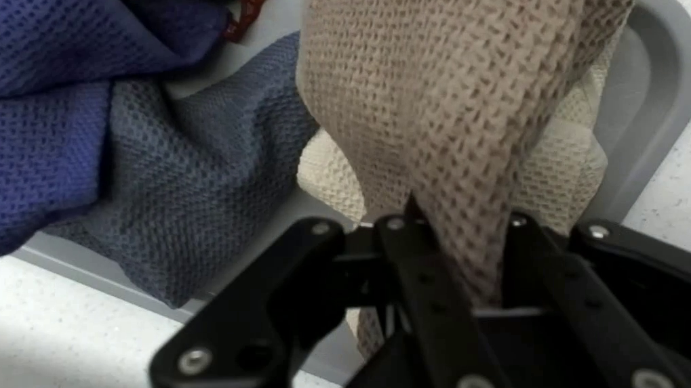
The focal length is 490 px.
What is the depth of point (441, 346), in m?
0.078
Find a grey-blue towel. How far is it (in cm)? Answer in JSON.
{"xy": [199, 174], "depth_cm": 25.2}
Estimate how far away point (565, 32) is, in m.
0.111
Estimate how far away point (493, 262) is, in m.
0.122
